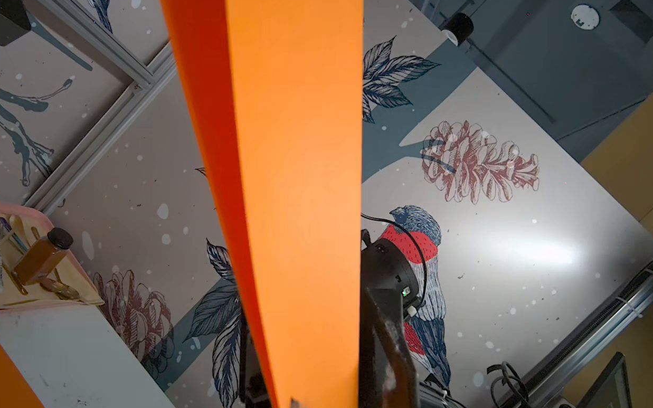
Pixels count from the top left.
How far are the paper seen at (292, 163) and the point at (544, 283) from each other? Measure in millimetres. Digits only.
848
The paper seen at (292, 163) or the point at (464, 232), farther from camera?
point at (464, 232)
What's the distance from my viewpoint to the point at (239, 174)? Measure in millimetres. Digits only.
66
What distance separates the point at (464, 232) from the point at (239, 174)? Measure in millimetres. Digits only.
788
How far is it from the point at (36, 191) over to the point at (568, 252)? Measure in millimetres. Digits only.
1191
